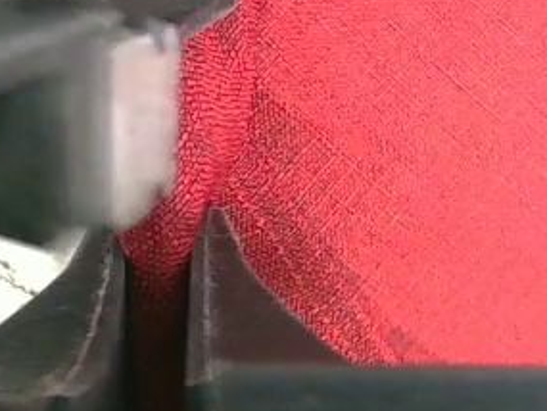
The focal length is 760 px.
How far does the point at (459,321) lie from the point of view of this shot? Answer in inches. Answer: 7.0 inches
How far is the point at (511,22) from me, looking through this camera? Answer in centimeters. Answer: 16.4 centimeters
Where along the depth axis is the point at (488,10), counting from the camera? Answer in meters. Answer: 0.162 meters
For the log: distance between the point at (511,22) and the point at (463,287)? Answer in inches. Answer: 2.3 inches
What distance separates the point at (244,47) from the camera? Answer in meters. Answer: 0.148 meters
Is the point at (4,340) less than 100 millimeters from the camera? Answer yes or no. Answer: yes
